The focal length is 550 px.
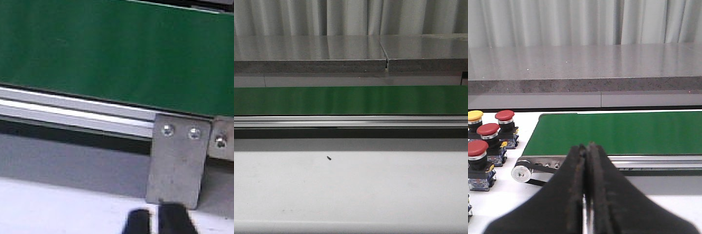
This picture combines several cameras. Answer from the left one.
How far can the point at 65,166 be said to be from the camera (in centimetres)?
37.8

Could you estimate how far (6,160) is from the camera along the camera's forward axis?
380mm

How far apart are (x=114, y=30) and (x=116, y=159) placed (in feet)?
0.303

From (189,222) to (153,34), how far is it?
30.4 cm

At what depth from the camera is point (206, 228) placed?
0.337 m

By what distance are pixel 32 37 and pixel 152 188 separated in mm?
131

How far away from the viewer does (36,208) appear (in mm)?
345

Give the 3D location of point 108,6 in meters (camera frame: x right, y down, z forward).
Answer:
(-0.007, -0.087, 0.430)

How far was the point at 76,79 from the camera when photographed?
0.337 m

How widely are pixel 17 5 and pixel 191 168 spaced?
0.189 metres

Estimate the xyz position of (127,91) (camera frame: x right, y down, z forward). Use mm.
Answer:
(6, -15, 330)

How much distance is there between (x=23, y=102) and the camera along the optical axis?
0.329m

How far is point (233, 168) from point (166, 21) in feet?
0.398

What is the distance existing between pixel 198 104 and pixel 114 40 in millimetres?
91

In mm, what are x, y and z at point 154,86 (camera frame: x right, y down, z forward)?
(23, -19, 336)

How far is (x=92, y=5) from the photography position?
43.0cm

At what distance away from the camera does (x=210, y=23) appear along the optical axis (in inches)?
16.49

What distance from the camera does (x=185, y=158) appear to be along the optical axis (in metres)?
0.327
